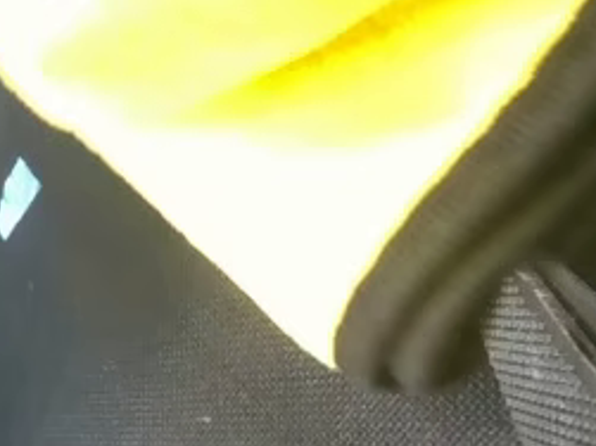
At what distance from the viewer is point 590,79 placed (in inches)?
4.58

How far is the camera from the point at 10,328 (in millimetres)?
231

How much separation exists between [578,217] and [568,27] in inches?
1.15

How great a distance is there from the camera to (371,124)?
0.121 meters

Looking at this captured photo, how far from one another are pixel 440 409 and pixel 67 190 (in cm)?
12.4

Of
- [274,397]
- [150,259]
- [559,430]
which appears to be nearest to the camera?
[559,430]

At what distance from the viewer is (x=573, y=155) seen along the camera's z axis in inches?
4.71

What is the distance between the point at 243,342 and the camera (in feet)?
0.575

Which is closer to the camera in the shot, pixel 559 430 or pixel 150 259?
pixel 559 430

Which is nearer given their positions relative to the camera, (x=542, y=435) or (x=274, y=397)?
(x=542, y=435)

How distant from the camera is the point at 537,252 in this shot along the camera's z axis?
0.125 metres

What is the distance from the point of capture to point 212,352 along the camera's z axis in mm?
180

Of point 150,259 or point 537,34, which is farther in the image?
point 150,259

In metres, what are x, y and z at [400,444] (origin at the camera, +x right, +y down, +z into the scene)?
(0.018, 0.042, 0.151)

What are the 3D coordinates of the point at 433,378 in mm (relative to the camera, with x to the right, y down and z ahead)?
(22, 27, 141)

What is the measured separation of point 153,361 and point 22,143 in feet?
0.295

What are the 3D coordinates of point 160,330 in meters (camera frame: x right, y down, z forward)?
(-0.035, 0.027, 0.191)

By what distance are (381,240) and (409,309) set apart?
0.039 ft

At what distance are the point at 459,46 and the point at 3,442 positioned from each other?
0.604 ft

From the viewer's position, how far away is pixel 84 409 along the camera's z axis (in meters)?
0.206

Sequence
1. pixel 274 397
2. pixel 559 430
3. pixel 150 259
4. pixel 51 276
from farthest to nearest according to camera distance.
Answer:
pixel 51 276 → pixel 150 259 → pixel 274 397 → pixel 559 430

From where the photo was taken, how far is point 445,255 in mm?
119

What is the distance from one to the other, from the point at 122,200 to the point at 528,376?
0.121m
